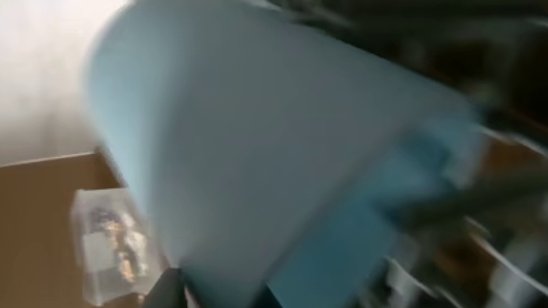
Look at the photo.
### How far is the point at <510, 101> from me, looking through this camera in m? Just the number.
0.174

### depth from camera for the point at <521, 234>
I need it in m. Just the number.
0.178

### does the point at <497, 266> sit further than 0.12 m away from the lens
Yes

